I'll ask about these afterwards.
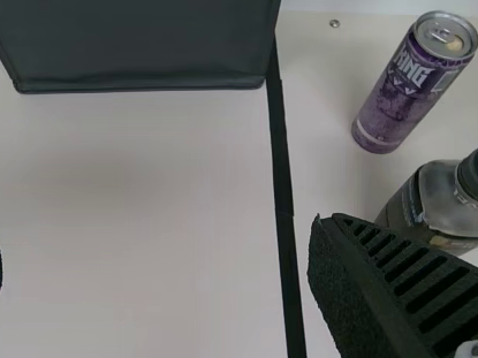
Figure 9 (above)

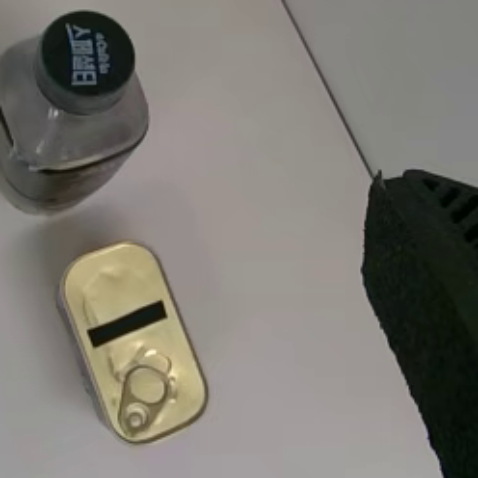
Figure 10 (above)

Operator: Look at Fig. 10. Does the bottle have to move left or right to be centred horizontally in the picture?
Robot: Right
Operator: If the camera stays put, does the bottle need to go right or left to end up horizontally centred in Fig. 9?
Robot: Left
